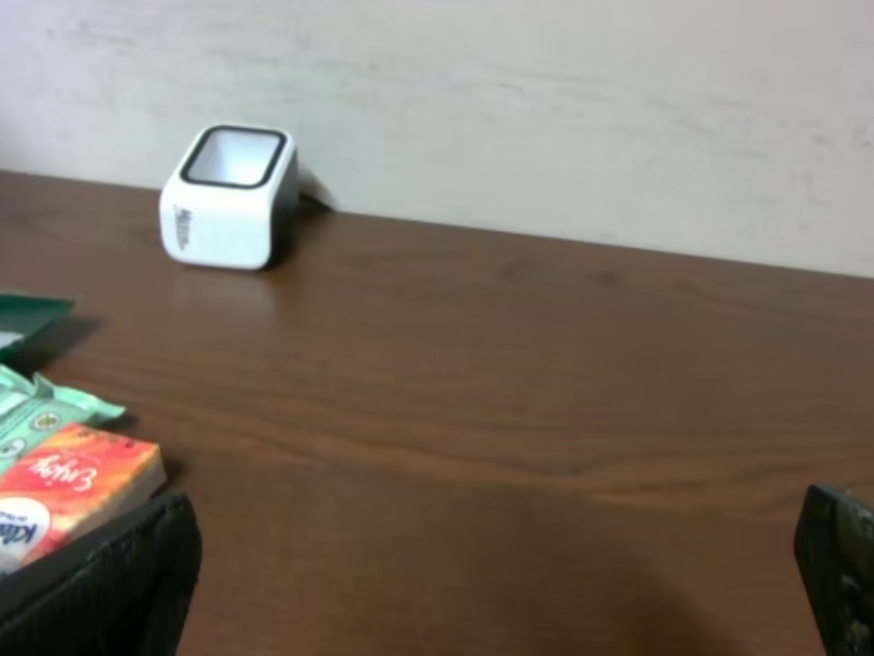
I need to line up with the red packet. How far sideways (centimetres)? Left: 17.7 centimeters.
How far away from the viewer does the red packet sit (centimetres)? 25.9 centimeters.
